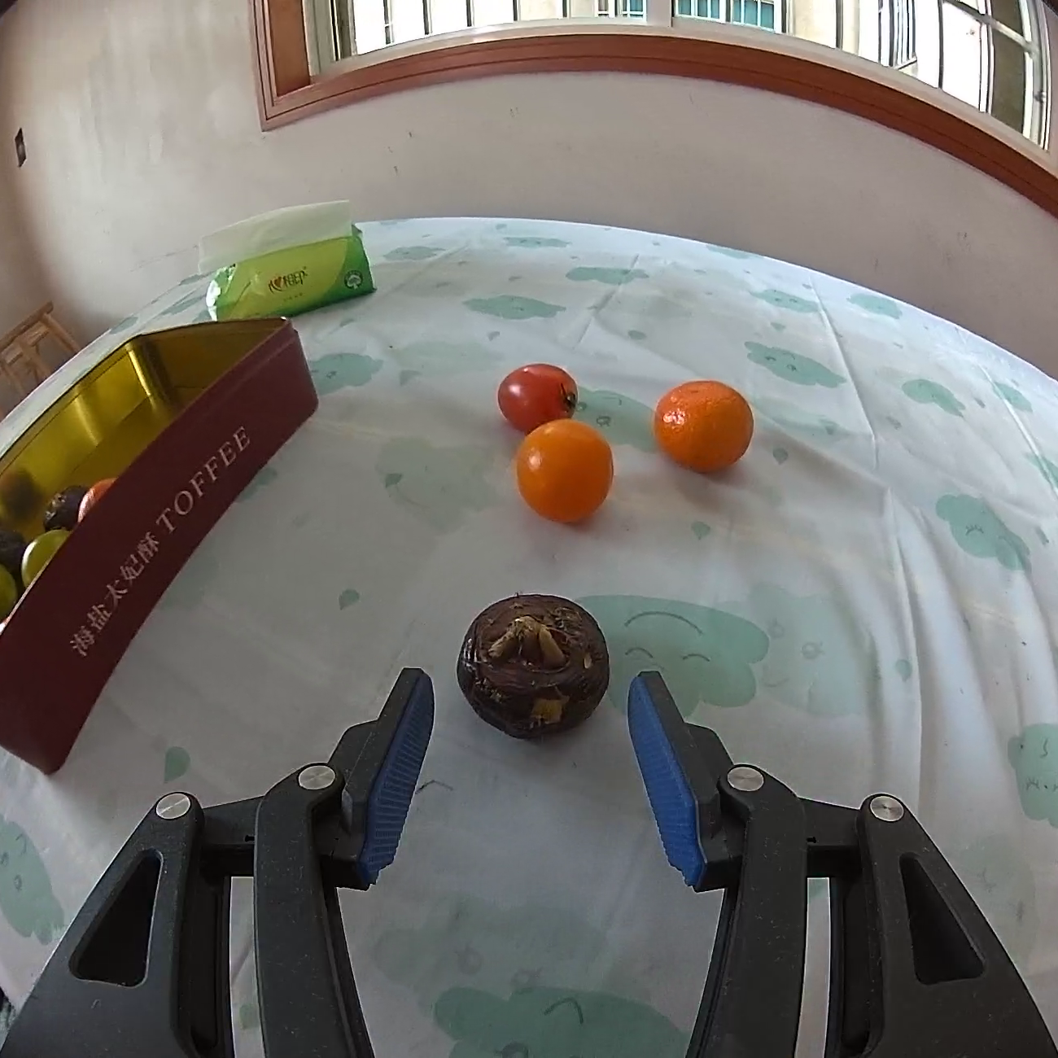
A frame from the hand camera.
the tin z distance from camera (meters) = 0.15
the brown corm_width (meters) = 0.04
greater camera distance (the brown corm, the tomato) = tomato
